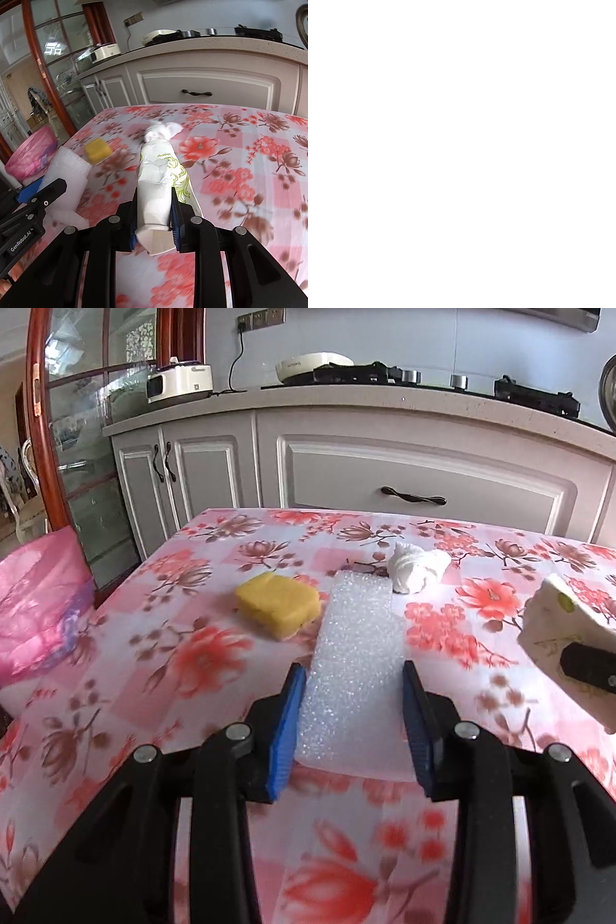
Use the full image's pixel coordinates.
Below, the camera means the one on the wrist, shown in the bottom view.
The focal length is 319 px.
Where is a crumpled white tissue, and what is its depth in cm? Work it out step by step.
Pixel: (414, 567)
Edges: (412, 594), (421, 547)
Apparent size = √((421 − 412)² + (594 − 547)²) = 48 px
True size ≈ 4.7 cm
Distance = focal length × true size / apparent size = 319 × 4.7 / 48 = 31.2 cm
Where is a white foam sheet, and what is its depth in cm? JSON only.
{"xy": [354, 662], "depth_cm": 11.5}
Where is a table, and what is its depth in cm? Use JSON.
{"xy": [96, 667], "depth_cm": 21.8}
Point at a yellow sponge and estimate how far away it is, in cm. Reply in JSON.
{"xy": [277, 605], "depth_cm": 25.0}
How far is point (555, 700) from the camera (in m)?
0.208
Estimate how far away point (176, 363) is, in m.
0.827
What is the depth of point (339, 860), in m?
0.126
